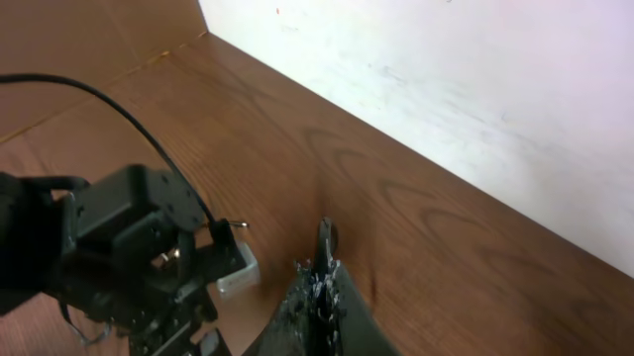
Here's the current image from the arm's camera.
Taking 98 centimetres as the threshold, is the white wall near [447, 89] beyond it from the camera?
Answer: Nope.
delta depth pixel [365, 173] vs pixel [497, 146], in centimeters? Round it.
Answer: 11
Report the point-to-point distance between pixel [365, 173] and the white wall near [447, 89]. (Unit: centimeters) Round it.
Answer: 20
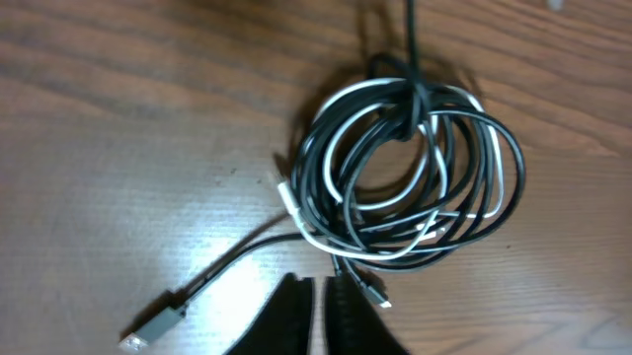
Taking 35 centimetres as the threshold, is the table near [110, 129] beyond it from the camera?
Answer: Nope.
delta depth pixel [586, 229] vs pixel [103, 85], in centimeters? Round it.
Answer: 14
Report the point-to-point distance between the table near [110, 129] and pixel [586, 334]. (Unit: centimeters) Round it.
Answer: 48
